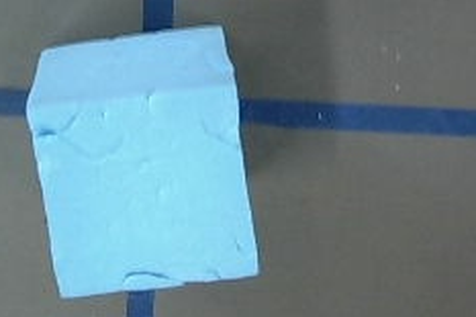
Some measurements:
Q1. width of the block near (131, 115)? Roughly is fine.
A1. 2 inches.

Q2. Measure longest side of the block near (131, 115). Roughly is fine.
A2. 3 inches.

